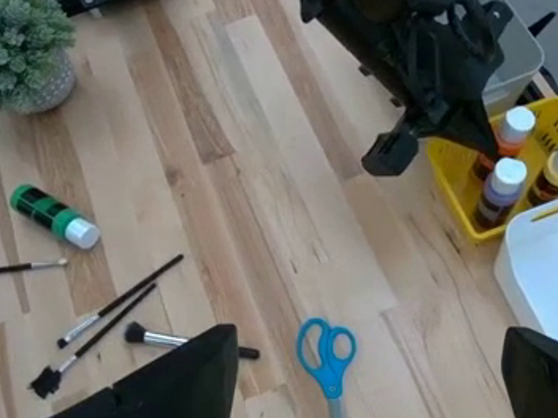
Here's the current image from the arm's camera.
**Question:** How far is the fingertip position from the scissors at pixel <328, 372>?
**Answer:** About 15.4 in.

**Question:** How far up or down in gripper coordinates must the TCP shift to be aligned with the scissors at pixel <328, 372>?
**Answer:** 8.6 in down.

